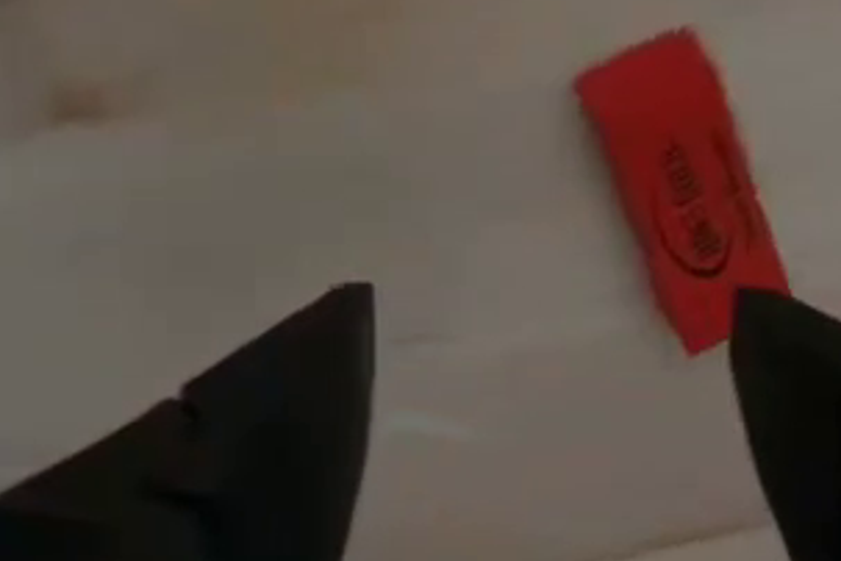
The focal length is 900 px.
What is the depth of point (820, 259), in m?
0.165
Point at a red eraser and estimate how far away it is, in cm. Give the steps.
Pixel: (653, 93)
Edges: (627, 214), (748, 167)
Span in pixels = sqrt((748 - 627)^2 + (214 - 167)^2) = 130 px
Real span ≈ 2.2 cm
Depth = focal length * real span / span in pixels = 900 * 2.2 / 130 = 15.2 cm
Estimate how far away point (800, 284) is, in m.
0.165
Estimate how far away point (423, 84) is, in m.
0.142
